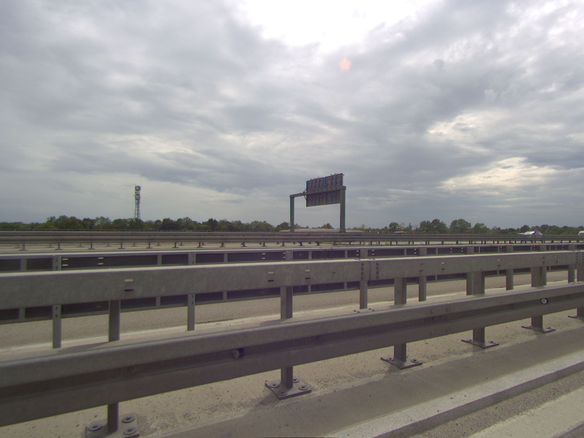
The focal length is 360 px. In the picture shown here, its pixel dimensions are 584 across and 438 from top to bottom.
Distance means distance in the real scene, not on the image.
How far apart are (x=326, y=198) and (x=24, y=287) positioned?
154 feet

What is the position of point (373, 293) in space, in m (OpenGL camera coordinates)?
(1.85, -1.60, -8.02)

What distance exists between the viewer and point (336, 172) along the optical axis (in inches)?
2034

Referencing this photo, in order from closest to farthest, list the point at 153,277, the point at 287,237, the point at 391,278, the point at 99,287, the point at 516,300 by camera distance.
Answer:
the point at 391,278
the point at 516,300
the point at 99,287
the point at 153,277
the point at 287,237

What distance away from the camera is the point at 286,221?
62.1 m

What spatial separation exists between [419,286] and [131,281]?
674cm

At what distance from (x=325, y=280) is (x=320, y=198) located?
52.0m

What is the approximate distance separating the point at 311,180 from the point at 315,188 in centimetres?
295

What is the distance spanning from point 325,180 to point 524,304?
50421 millimetres

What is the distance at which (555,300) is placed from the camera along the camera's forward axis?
175 inches

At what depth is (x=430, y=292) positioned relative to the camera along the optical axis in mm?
8146

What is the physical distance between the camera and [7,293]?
7481 millimetres

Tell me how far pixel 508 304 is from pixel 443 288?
15.7 feet

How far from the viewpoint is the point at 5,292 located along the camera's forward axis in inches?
299

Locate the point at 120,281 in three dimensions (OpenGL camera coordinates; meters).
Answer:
(-4.21, -1.49, -9.00)

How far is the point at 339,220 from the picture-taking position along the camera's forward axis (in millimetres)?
49299

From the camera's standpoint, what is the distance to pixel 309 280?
2955mm

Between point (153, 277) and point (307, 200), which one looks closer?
point (153, 277)

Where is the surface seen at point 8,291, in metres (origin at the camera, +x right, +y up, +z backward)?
(-5.86, -1.45, -7.61)

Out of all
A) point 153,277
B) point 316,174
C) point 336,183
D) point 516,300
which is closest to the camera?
point 516,300

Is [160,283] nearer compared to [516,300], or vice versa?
[516,300]

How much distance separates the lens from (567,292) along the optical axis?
4.76 m

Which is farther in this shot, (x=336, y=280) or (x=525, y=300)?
(x=525, y=300)
